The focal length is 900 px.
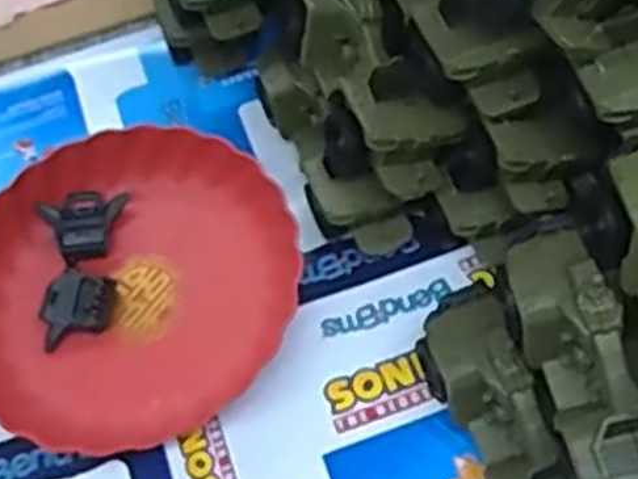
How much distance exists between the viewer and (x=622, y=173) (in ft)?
1.544

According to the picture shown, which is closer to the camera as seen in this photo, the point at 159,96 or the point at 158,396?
the point at 158,396

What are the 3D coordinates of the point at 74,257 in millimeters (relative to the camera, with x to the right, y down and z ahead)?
(-184, 12, 685)

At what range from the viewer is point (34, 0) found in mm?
816

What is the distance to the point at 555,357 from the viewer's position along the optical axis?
1.766 ft

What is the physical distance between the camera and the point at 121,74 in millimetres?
769

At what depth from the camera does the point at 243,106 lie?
75.6 cm

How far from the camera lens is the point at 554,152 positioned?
1.874 ft

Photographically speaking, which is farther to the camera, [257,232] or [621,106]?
[257,232]

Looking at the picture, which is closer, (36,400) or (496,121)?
(496,121)

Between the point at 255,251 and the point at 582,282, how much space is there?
9.77 inches

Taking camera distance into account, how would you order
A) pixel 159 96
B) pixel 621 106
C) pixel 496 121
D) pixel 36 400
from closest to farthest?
pixel 621 106 → pixel 496 121 → pixel 36 400 → pixel 159 96

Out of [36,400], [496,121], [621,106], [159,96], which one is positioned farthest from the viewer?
[159,96]

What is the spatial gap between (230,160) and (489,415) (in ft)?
0.880

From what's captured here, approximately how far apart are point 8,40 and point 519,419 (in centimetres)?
54.3

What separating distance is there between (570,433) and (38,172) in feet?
1.388

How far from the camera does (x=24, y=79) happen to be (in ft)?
2.578

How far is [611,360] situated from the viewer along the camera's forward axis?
50.0 centimetres

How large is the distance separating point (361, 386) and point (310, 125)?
0.202m

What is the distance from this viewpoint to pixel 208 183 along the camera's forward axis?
70.1 centimetres

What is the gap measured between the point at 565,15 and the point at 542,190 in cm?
14.3

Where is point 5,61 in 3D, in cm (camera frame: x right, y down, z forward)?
(-27.9, -16.0, 79.3)

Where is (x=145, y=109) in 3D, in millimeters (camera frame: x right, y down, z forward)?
(-149, -112, 765)
